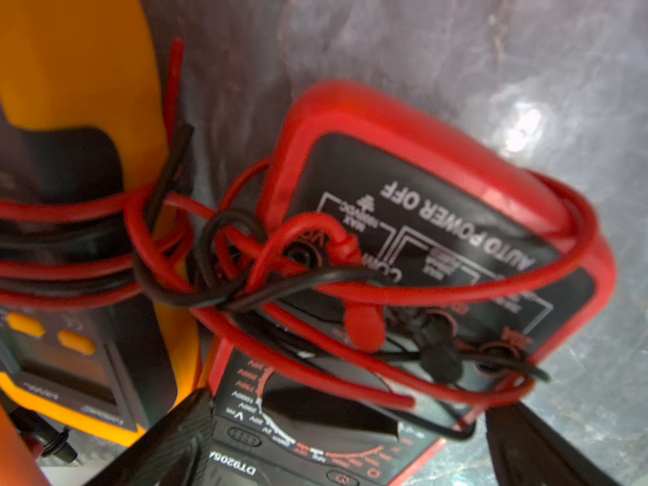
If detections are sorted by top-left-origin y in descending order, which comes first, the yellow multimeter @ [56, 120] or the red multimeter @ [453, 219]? the red multimeter
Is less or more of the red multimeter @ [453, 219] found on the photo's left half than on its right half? less
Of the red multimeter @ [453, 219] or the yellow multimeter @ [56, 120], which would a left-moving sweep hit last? the yellow multimeter
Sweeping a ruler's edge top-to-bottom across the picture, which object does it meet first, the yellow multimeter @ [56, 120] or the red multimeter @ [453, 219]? the yellow multimeter
